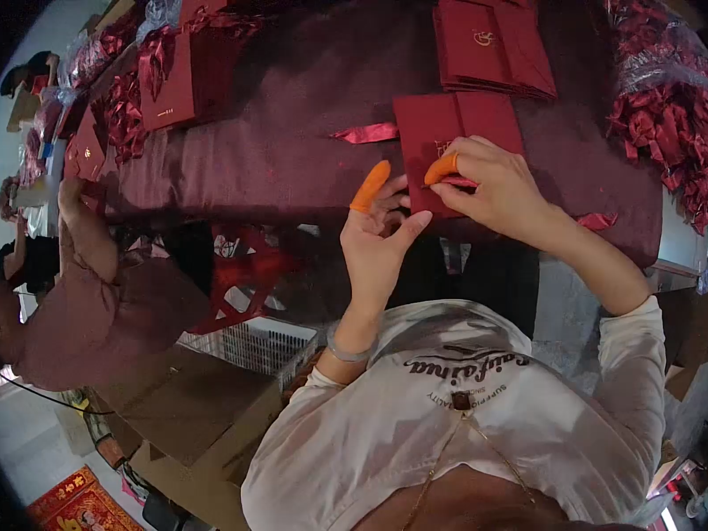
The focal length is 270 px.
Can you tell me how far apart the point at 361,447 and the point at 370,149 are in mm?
303

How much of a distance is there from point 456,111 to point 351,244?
0.188m

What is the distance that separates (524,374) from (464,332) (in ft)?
0.512

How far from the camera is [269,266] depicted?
1192 millimetres

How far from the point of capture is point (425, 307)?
49.2 centimetres

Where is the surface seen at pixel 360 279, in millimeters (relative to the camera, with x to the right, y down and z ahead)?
(6, 14, 274)

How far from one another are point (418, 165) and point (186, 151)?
1.196ft

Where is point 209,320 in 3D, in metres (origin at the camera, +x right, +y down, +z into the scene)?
(-0.473, 0.176, 0.785)

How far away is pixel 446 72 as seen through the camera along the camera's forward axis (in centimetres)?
23.1

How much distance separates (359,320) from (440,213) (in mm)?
143

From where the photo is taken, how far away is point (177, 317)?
67.5cm

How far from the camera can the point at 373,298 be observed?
0.909 ft

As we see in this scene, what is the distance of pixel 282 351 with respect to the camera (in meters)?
1.226

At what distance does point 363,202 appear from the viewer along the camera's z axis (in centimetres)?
25.8

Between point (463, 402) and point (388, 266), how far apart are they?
159mm

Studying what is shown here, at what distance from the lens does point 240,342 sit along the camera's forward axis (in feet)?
4.241

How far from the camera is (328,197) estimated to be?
31.1cm

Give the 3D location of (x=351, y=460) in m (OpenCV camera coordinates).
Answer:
(-0.004, 0.158, 0.179)
